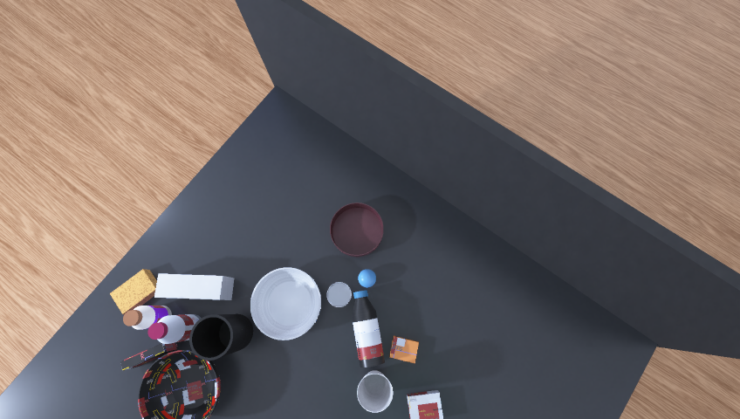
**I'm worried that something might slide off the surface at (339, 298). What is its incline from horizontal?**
0 deg

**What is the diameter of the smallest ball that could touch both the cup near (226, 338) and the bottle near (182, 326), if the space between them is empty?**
3.2 centimetres

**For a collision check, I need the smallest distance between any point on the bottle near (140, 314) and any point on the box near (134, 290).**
2.4 centimetres

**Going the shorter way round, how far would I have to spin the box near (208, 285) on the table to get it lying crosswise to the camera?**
2 deg

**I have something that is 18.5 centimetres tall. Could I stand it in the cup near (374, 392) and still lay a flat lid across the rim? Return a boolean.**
False

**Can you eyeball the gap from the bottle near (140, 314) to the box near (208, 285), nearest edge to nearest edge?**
2.0 centimetres

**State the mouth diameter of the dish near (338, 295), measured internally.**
5.3 centimetres

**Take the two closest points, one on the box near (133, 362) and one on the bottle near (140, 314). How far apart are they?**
3.9 centimetres

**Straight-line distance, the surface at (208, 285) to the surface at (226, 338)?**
12.8 centimetres

